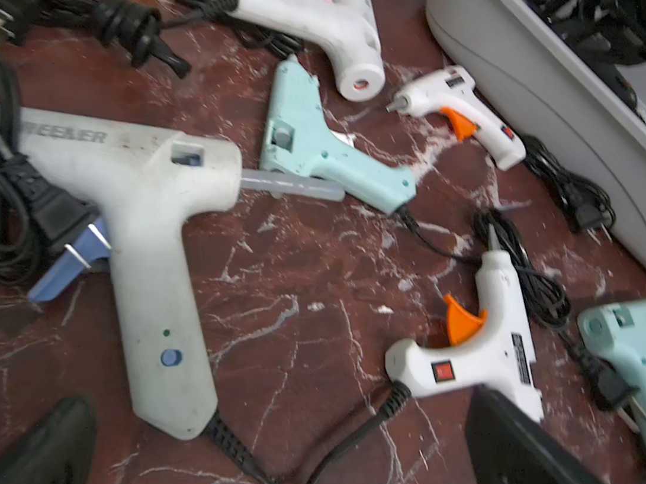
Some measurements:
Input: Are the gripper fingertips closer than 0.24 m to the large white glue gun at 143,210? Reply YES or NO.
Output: YES
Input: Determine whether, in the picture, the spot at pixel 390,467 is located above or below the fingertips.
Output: below
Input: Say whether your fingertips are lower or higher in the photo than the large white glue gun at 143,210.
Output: lower
